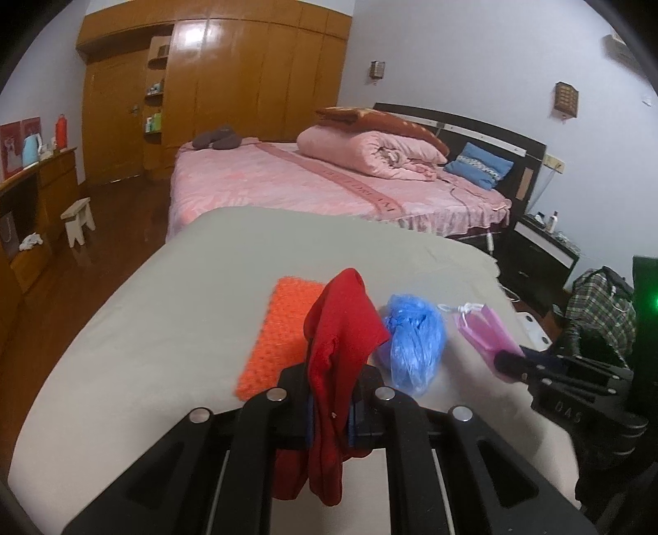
As far as I can tell, pixel <512, 398> is 19 cm from the camera.
Pixel <329, 112> appears at a camera distance of 112 cm.
The distance from the camera to pixel <490, 102> exceeds that to pixel <323, 228> by 92 cm.
The range from the camera to pixel <269, 162> is 109 cm.
The depth of pixel <411, 377> is 19 cm.
The camera's distance to pixel <295, 283> comes out to 27 cm.
The real-world distance between pixel <490, 102> and pixel <411, 377> is approximately 228 cm.
